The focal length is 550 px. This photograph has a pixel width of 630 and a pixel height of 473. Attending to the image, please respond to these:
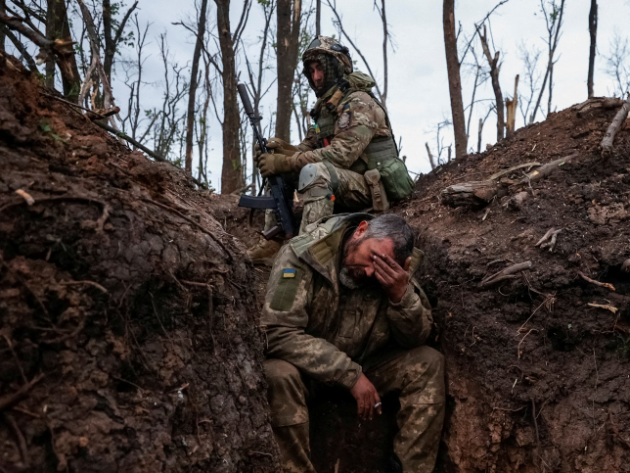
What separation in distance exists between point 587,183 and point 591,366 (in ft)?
6.07

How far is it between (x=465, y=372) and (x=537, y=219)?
1.34m

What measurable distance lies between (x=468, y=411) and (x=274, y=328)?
1267 millimetres

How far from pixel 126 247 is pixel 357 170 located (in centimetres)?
361

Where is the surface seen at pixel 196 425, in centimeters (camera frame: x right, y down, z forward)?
(-47, 75, 222)

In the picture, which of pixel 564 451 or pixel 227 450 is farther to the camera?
pixel 564 451

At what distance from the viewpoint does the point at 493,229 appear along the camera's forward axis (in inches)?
160

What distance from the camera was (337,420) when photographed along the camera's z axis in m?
3.37

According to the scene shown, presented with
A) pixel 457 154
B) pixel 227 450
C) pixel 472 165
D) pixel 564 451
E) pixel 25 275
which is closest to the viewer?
pixel 25 275

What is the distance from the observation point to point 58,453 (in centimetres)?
175

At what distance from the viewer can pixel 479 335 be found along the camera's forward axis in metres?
3.32

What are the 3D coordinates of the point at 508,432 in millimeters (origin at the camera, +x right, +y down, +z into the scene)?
(1105, 1119, 3072)

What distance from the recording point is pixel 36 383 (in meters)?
1.80

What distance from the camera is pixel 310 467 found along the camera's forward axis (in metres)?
2.88

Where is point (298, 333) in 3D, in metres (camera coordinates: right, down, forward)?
(-0.08, 0.52, 2.99)

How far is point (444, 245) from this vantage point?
4.01 m

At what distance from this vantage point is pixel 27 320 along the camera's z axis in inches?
72.6

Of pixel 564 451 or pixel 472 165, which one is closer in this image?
pixel 564 451

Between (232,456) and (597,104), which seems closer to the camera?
(232,456)

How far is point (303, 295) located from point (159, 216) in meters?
0.99

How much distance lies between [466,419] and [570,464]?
0.60 metres

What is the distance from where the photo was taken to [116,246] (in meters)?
2.11

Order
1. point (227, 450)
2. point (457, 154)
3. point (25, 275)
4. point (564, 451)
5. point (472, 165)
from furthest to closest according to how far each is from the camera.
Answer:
1. point (457, 154)
2. point (472, 165)
3. point (564, 451)
4. point (227, 450)
5. point (25, 275)
